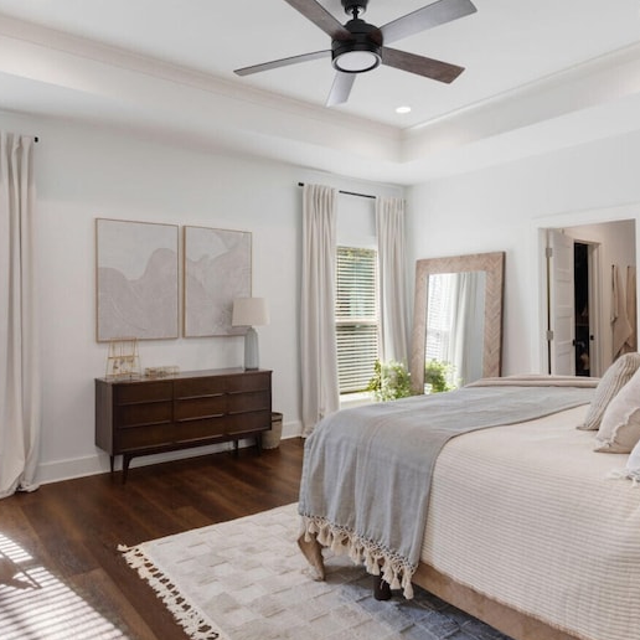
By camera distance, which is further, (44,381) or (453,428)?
(44,381)

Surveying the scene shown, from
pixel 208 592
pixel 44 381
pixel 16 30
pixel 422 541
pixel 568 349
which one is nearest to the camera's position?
pixel 422 541

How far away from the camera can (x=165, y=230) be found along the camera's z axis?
15.0 feet

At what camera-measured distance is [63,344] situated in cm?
412

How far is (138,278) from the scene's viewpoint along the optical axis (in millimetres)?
4437

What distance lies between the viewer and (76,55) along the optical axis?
344cm

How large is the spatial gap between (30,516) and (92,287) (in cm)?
172

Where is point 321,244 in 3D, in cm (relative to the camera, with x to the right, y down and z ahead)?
(2, -76, 553)

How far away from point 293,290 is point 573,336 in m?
2.77

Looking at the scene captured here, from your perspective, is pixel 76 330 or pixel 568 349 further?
pixel 568 349

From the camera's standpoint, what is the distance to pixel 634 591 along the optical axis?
4.68 ft

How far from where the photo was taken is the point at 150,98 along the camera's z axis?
376 cm

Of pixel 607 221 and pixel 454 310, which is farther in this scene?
pixel 454 310

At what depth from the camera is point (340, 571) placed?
2.64m

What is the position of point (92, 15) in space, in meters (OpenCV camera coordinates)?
(-1.32, -1.77, 3.11)

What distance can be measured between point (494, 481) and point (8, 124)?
13.0ft

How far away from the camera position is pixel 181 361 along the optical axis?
471 centimetres

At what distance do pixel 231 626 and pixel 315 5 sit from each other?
8.71 ft

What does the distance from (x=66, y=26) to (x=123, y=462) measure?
299cm

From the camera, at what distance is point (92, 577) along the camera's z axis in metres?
2.60

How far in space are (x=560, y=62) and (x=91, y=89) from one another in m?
3.20

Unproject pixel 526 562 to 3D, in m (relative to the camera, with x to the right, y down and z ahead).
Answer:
(0.62, 0.73, 1.69)

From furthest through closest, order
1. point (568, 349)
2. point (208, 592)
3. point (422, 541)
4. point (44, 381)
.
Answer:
1. point (568, 349)
2. point (44, 381)
3. point (208, 592)
4. point (422, 541)
